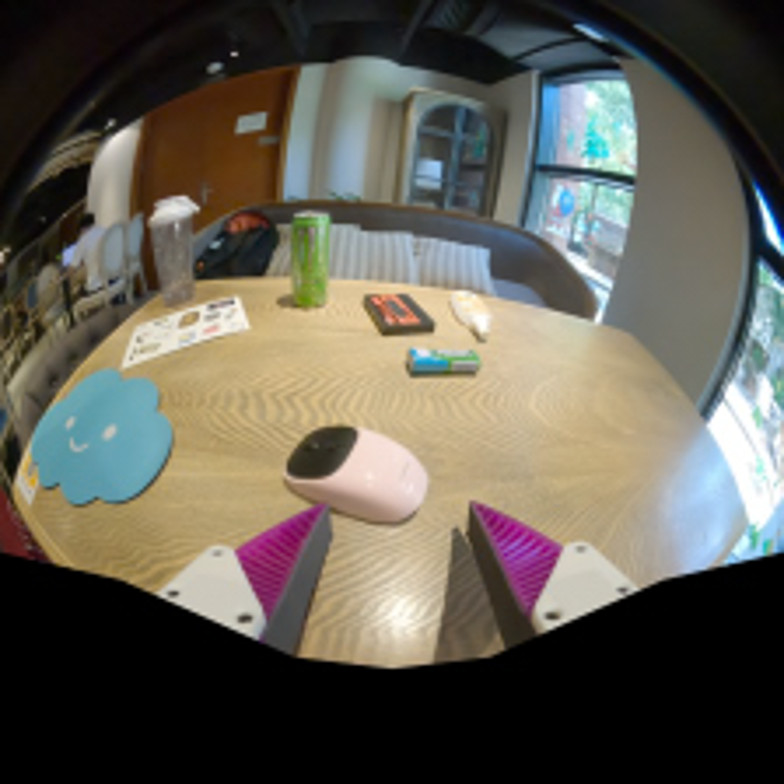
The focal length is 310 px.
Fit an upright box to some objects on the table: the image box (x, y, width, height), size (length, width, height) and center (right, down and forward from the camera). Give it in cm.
pink computer mouse: [284, 427, 143, 95]; [9.8, 5.7, 3.2]; [-2.5, 6.0, 21.5] cm

